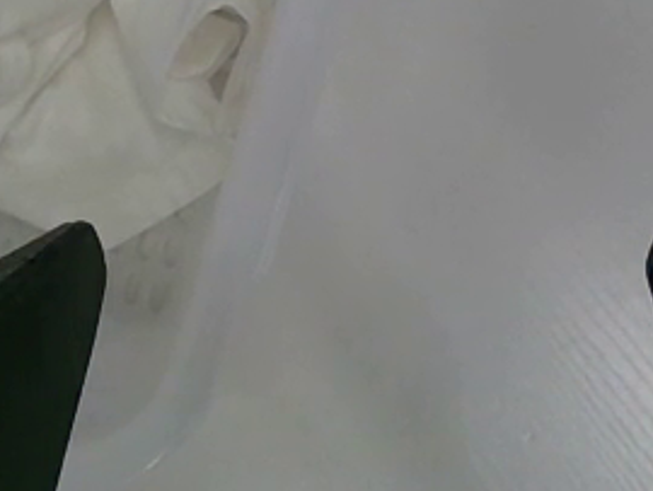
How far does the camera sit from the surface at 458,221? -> Approximately 333 millimetres
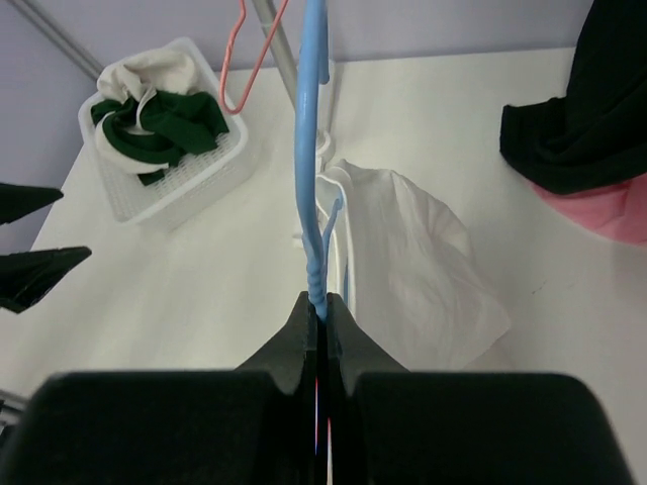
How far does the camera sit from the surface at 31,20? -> Approximately 794 millimetres
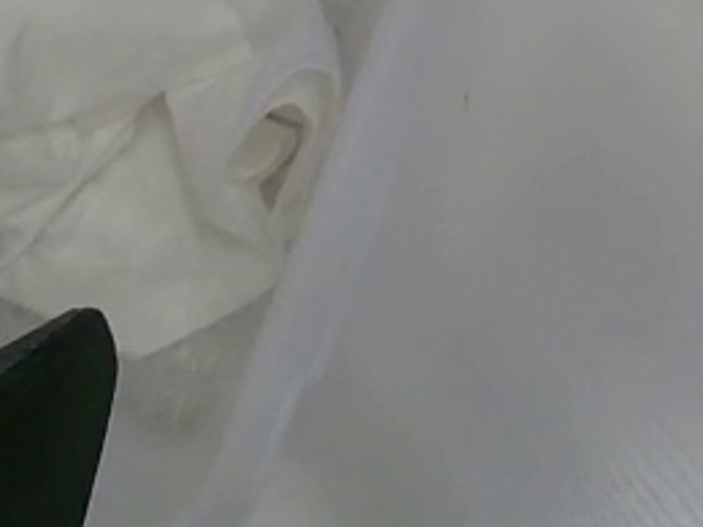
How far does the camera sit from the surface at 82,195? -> Approximately 360 millimetres
